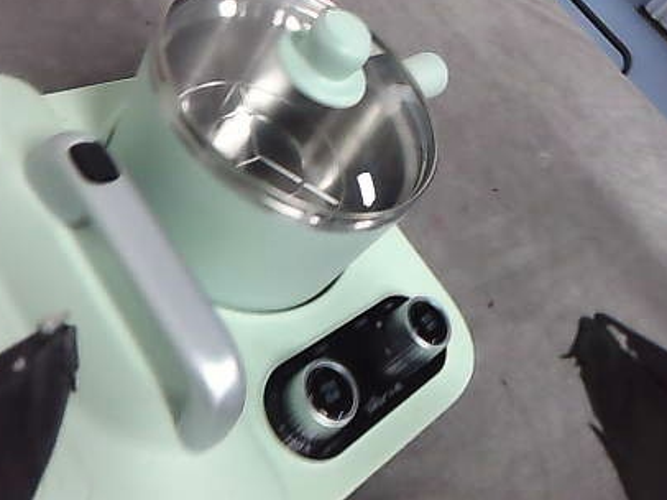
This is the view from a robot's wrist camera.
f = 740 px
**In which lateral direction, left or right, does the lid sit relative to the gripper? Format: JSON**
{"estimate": "left"}

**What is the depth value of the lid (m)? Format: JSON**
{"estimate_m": 0.377}

